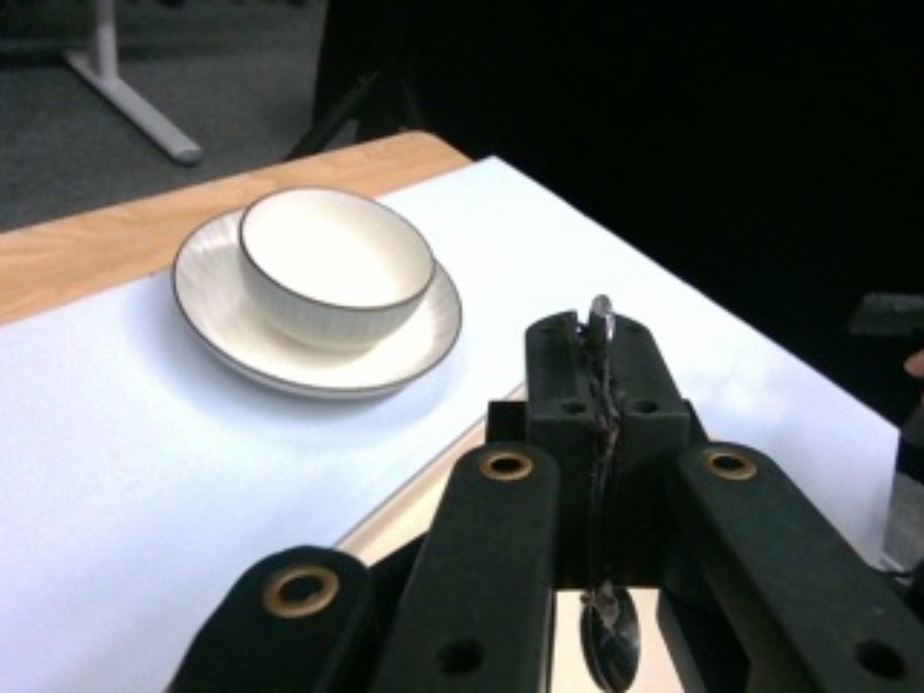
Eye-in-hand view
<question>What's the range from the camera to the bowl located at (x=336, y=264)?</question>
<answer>16.4 inches</answer>
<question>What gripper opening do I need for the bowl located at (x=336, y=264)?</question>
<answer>4.5 inches</answer>
